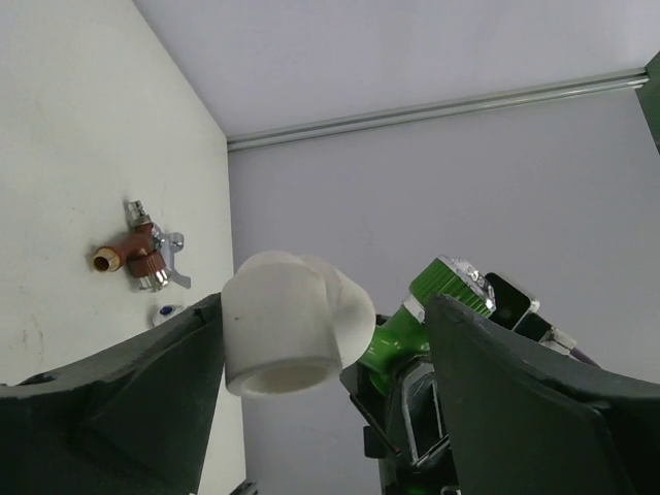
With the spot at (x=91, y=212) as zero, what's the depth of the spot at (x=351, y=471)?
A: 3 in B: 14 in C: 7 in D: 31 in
B
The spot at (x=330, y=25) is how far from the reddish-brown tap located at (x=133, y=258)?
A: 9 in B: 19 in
B
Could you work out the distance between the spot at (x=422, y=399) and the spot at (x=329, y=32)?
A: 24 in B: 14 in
A
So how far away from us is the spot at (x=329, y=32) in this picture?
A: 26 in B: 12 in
A
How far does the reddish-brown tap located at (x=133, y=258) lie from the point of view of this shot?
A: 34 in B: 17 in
B
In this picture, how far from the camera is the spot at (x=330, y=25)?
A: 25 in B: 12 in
A
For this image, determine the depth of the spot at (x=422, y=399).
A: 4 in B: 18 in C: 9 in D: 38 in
C
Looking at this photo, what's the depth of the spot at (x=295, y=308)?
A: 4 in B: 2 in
A
